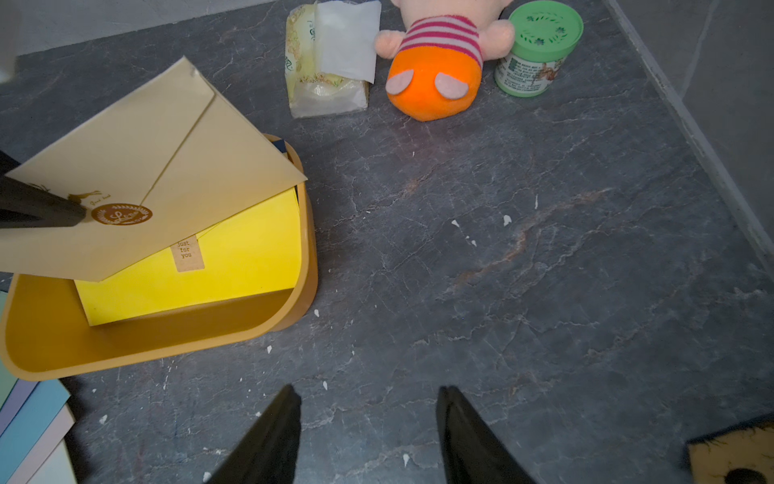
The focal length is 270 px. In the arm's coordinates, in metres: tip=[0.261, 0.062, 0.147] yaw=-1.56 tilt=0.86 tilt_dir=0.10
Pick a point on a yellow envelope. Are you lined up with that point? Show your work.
Yellow envelope: pixel (251, 247)
Where the gripper would land, going straight down: (393, 376)
Error right in the picture ≈ -0.117 m
Error up in the picture ≈ 0.094 m
Picture right, in the arm's axes = (cos(yaw), sin(yaw)) = (cos(-1.56), sin(-1.56)) = (0.011, -1.000)
Picture up, in the arm's axes = (-sin(yaw), cos(yaw)) = (1.000, 0.011)
Move = error right × picture right + error up × picture up = -0.117 × (0.011, -1.000) + 0.094 × (1.000, 0.011) = (0.093, 0.118) m
New position = tip + move = (0.261, 0.062) + (0.093, 0.118) = (0.354, 0.180) m
Length of the move = √(0.093² + 0.118²) = 0.150 m
Lined up (within 0.02 m)? 0.150 ≥ 0.02, so no
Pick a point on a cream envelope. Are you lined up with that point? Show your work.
Cream envelope: pixel (167, 163)
Where the gripper would land, going straight down: (393, 376)
Error right in the picture ≈ -0.121 m
Error up in the picture ≈ 0.108 m
Picture right, in the arm's axes = (cos(yaw), sin(yaw)) = (cos(-1.56), sin(-1.56)) = (0.011, -1.000)
Picture up, in the arm's axes = (-sin(yaw), cos(yaw)) = (1.000, 0.011)
Move = error right × picture right + error up × picture up = -0.121 × (0.011, -1.000) + 0.108 × (1.000, 0.011) = (0.107, 0.122) m
New position = tip + move = (0.261, 0.062) + (0.107, 0.122) = (0.368, 0.184) m
Length of the move = √(0.107² + 0.122²) = 0.162 m
Lined up (within 0.02 m)? 0.162 ≥ 0.02, so no
